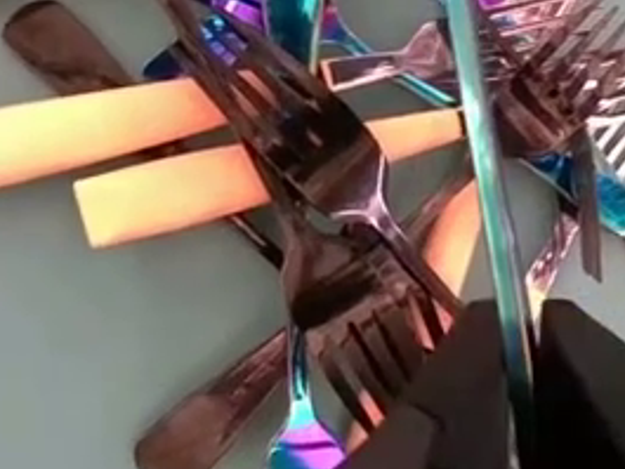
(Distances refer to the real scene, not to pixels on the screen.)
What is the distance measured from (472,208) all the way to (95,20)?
0.122m

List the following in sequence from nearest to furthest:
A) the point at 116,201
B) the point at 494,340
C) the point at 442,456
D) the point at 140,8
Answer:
the point at 442,456, the point at 494,340, the point at 116,201, the point at 140,8

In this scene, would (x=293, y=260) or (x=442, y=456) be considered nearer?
(x=442, y=456)

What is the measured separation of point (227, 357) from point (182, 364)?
0.041ft

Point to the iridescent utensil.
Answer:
[484, 152]

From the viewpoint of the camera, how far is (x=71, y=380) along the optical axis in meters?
0.221

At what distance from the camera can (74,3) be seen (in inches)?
8.76

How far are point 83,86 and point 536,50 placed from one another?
0.138 m

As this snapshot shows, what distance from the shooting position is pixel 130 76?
22.5 cm

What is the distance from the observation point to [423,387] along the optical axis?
7.8 centimetres

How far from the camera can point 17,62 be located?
0.220 meters

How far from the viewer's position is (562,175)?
245 mm

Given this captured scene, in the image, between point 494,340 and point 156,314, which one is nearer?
point 494,340

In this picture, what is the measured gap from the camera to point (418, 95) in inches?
9.35

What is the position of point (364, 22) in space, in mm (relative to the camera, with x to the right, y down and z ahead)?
(17, -66, 238)

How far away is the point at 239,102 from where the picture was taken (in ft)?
0.679

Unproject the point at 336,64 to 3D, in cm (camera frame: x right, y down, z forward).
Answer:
(0.8, -5.0, 22.7)

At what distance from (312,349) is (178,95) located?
0.256ft
